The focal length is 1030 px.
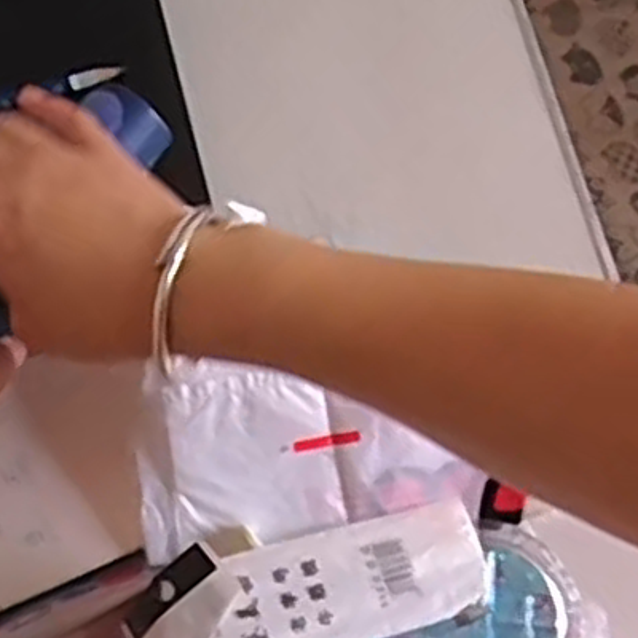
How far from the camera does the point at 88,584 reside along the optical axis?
0.438m

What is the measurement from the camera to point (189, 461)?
1.435 feet

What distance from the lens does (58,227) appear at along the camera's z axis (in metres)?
0.357

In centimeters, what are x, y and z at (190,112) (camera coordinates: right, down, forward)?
(-6.4, -10.3, 50.9)

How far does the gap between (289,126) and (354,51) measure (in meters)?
0.060

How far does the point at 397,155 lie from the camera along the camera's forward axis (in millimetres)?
526

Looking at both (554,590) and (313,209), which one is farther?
(313,209)

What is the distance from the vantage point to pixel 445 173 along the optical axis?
1.710 feet

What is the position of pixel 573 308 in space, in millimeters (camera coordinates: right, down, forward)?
(72, -3, 296)

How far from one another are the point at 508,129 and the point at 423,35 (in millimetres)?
70

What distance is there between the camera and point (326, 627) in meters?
0.419

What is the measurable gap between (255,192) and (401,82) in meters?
0.104

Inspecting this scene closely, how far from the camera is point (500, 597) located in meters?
0.453

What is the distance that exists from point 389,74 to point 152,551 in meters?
0.274

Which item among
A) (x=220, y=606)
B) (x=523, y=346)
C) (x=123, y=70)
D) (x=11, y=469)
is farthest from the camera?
(x=123, y=70)

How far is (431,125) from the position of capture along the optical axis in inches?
20.96

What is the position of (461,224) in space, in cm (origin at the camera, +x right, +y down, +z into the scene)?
(6.9, -4.6, 50.7)

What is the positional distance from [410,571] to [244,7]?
1.001 ft

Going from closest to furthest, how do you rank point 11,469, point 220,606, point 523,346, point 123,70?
point 523,346 < point 220,606 < point 11,469 < point 123,70

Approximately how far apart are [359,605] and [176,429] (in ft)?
0.344

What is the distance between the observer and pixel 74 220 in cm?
35.8

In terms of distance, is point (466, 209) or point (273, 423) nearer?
point (273, 423)

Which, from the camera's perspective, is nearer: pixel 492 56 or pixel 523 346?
pixel 523 346
